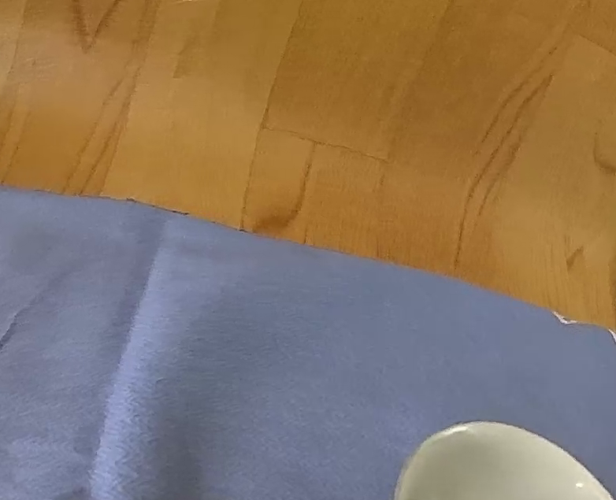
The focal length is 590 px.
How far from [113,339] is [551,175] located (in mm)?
347

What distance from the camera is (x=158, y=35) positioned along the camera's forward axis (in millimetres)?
364

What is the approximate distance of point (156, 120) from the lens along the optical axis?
379 millimetres

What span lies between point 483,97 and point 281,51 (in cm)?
14.2

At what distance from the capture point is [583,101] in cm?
39.9

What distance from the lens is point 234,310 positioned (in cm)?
25.4

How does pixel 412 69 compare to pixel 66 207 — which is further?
pixel 412 69

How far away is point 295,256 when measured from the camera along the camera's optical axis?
32.4cm

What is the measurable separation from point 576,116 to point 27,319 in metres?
0.387

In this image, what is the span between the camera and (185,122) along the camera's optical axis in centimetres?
38.3

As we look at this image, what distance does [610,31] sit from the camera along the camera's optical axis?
0.370m

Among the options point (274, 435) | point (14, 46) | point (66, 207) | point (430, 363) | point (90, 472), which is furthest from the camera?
point (14, 46)

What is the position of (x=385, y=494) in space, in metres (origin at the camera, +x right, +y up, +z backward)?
(0.026, -0.083, -0.187)

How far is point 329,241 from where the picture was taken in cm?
38.2

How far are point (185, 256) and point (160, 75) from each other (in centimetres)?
15.0

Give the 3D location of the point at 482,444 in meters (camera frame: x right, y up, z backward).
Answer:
(0.051, -0.055, -0.159)

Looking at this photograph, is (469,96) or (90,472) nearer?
(90,472)

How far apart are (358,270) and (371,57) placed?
152 mm

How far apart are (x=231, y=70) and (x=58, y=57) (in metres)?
0.118

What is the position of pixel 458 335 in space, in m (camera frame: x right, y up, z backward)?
(0.080, -0.044, -0.303)

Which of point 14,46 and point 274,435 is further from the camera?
point 14,46

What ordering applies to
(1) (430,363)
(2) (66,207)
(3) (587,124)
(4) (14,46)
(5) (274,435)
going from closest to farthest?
(5) (274,435) → (1) (430,363) → (2) (66,207) → (4) (14,46) → (3) (587,124)

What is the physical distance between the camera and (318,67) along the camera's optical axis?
0.382m
